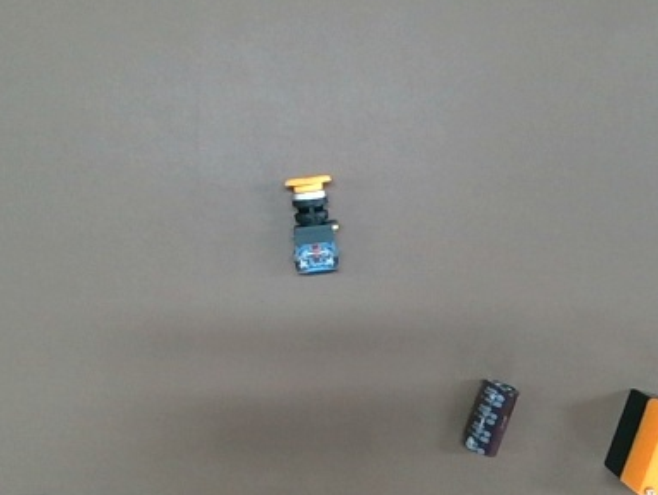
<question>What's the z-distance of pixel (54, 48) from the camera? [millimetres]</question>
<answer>555 millimetres</answer>
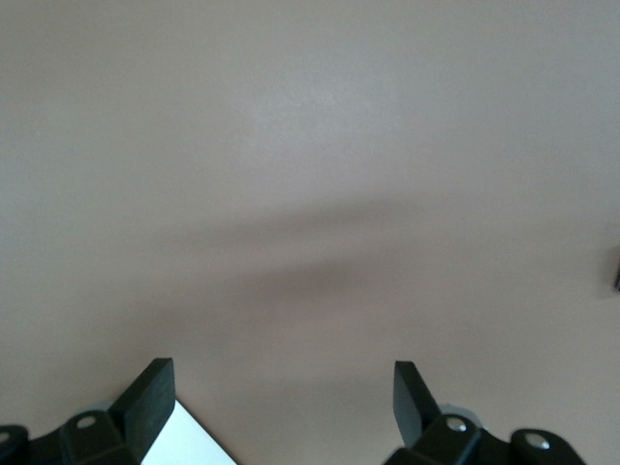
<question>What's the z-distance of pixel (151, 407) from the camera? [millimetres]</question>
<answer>129 millimetres</answer>
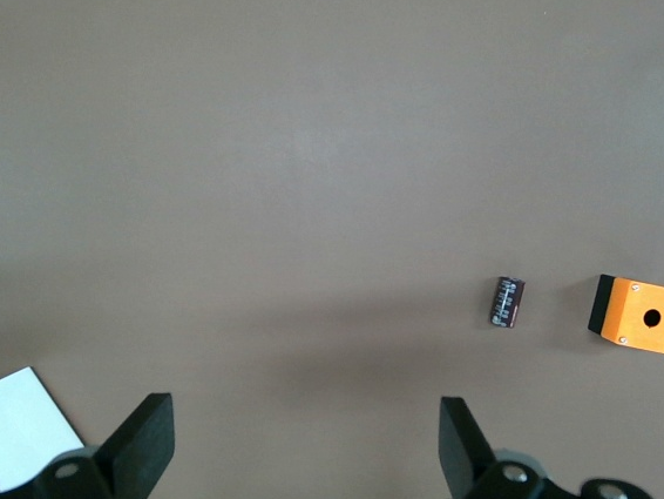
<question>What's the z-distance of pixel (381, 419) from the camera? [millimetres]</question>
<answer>607 millimetres</answer>
